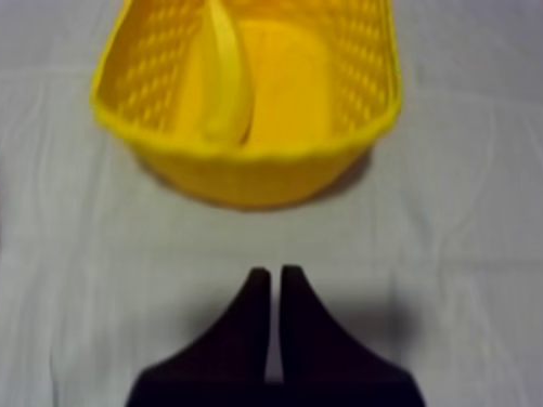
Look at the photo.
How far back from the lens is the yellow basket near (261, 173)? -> about 21.5cm
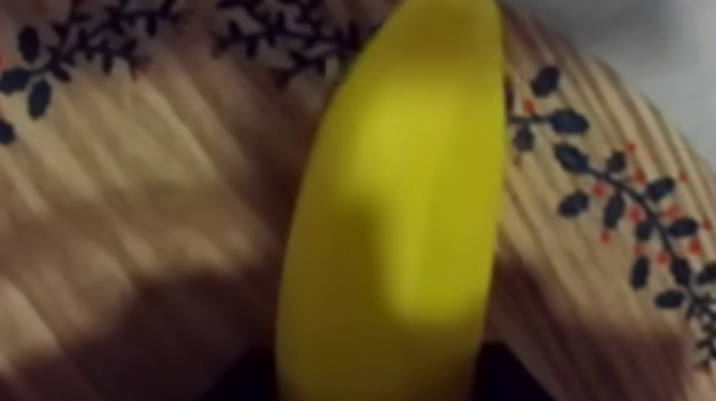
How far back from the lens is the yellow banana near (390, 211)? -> about 10.3cm
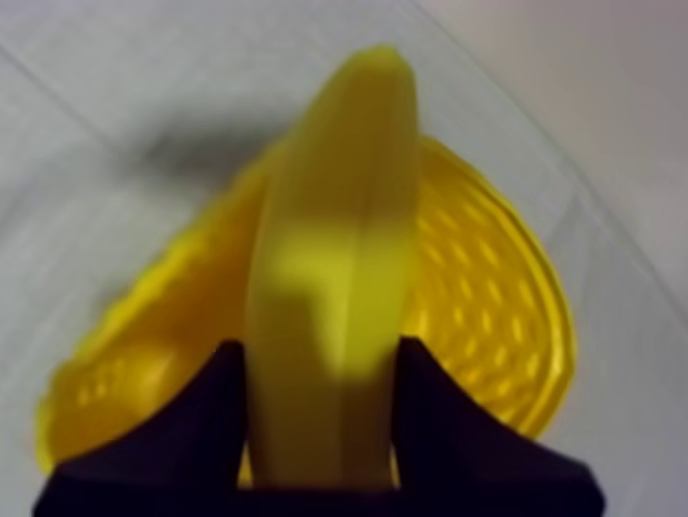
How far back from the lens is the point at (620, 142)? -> about 31.1cm
